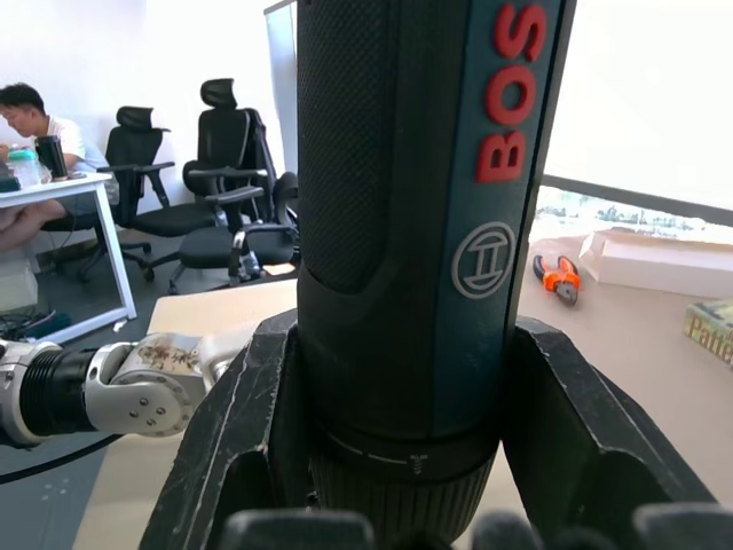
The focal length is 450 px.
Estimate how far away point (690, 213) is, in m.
0.813
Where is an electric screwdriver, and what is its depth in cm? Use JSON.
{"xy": [428, 96], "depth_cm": 5.4}
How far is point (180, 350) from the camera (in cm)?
29.6
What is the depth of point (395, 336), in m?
0.063
